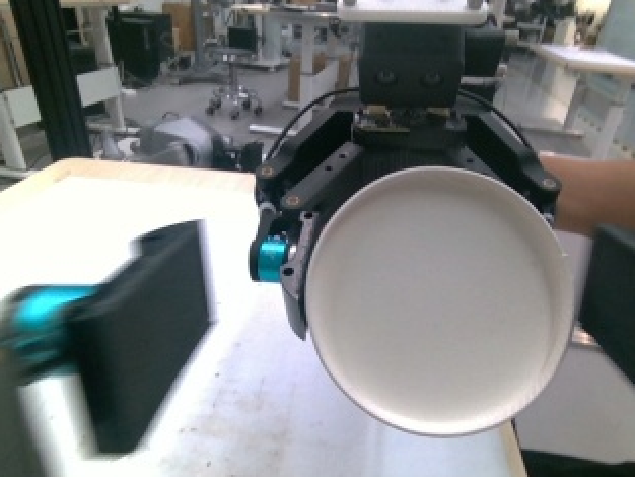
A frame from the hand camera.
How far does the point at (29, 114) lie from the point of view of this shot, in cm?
about 201.5 cm
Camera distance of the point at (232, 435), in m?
about 0.283 m
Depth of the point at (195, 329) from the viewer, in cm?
about 9.7 cm
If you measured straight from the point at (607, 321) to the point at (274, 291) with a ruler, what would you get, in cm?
about 34.6 cm
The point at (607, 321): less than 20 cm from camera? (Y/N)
Y
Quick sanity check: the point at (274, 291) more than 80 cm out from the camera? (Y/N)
N
